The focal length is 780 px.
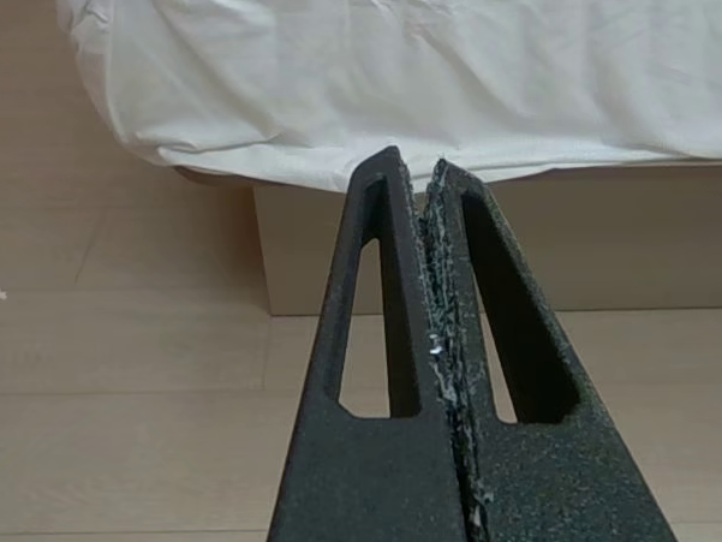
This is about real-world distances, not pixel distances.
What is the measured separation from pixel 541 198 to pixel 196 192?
23.96 inches

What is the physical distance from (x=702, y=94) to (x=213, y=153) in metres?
0.522

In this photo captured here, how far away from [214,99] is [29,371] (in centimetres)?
48.0

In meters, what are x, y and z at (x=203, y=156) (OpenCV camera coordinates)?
(-0.174, -0.126, 0.848)

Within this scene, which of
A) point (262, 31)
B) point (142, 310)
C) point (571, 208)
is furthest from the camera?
point (142, 310)

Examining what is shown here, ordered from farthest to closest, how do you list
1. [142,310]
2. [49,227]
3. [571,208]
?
[49,227] > [142,310] > [571,208]

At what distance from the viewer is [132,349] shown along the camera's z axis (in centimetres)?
106.3

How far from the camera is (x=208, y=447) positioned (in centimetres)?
94.7

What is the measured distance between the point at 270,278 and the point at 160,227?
0.971 ft

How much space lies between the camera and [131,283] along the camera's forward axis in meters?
1.158

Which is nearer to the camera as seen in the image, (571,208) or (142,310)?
(571,208)

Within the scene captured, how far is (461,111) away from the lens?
0.817 meters

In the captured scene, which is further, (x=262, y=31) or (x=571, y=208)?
(x=571, y=208)

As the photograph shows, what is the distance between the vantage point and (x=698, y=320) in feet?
3.562

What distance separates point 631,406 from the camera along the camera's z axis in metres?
0.989

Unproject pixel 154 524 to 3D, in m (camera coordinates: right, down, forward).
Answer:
(-0.229, 0.279, 0.876)

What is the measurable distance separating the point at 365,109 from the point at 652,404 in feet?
1.726

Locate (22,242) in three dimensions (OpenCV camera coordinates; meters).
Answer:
(-0.540, -0.047, 1.234)

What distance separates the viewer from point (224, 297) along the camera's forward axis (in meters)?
1.131

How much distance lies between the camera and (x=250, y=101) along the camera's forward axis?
2.653 ft

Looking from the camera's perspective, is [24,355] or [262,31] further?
[24,355]

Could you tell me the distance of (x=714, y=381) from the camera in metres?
1.015

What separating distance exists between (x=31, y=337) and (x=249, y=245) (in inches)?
13.19
